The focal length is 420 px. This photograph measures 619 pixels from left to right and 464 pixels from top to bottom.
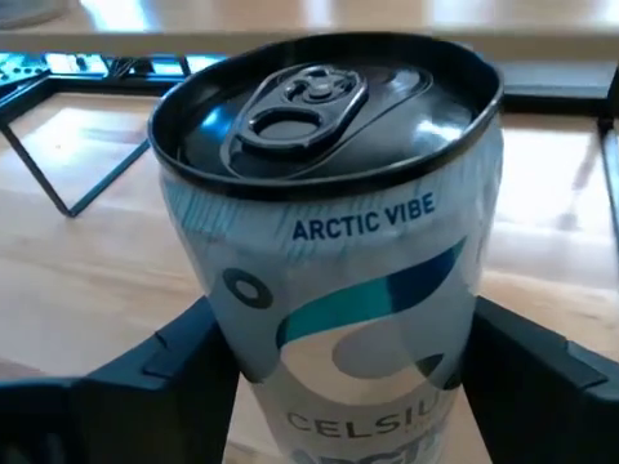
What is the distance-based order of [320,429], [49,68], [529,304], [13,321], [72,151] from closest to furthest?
[320,429] → [529,304] → [13,321] → [72,151] → [49,68]

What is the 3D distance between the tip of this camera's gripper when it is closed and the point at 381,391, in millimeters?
35

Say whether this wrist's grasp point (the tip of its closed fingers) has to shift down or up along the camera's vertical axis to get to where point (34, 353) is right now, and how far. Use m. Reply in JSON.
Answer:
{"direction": "down", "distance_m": 0.056}

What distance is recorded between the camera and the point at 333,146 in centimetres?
6.5

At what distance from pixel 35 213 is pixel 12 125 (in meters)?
0.211

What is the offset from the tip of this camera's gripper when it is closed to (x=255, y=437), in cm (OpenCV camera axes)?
(-3.8, 8.0, 9.1)

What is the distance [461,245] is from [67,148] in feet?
1.549

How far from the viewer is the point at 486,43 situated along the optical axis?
145mm

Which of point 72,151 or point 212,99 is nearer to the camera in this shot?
point 212,99

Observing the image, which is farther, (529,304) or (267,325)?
(529,304)

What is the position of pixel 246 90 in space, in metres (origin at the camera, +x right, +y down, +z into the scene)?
(-0.012, -0.028, 0.083)

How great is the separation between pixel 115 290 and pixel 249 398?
5.11 inches

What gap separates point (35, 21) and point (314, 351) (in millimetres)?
257

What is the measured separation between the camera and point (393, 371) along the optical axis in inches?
2.88

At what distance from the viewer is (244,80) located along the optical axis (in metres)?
0.084

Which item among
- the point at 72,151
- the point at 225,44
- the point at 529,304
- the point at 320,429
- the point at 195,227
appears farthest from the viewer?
the point at 72,151

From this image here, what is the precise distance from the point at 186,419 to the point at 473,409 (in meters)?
0.061

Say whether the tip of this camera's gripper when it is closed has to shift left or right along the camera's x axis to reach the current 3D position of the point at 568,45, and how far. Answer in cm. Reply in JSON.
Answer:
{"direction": "right", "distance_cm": 7.4}

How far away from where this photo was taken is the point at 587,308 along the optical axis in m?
0.221

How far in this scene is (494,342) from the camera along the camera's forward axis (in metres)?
0.080

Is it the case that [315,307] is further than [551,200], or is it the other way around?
[551,200]

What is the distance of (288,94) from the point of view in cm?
7.4

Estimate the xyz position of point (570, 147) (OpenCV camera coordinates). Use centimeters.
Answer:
(20.2, -6.5, 31.8)

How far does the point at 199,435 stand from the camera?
0.068 metres

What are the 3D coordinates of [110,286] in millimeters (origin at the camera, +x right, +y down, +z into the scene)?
(-136, 38, 287)

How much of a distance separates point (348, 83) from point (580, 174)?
0.289m

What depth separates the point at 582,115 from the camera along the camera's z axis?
34.4 cm
